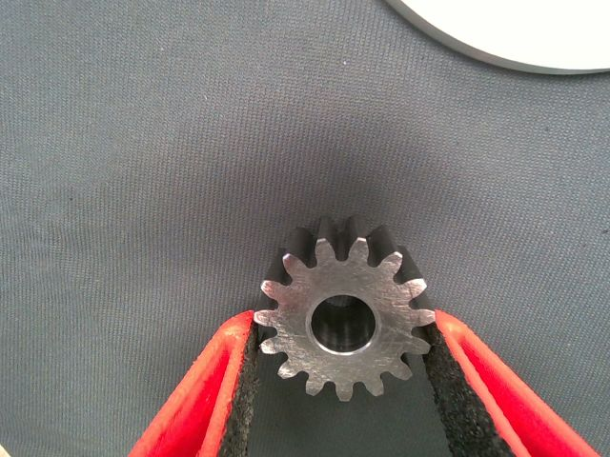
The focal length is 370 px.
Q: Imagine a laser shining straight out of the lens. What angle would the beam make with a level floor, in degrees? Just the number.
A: 75
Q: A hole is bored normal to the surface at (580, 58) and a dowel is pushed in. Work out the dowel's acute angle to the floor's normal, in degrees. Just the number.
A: 25
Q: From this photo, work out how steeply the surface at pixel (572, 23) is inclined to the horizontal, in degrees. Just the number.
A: 6
